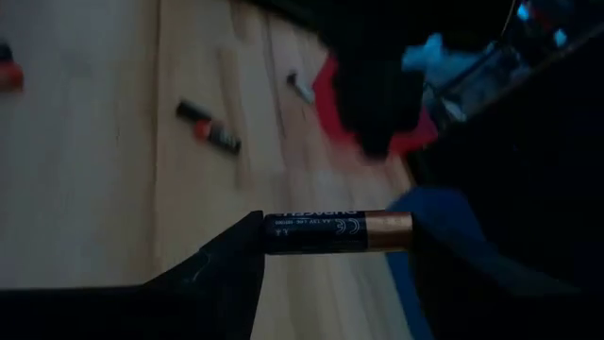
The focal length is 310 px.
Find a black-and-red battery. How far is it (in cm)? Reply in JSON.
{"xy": [11, 72], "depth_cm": 22.2}
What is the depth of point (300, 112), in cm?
41.3
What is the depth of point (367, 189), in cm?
41.5
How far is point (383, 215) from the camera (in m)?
0.10
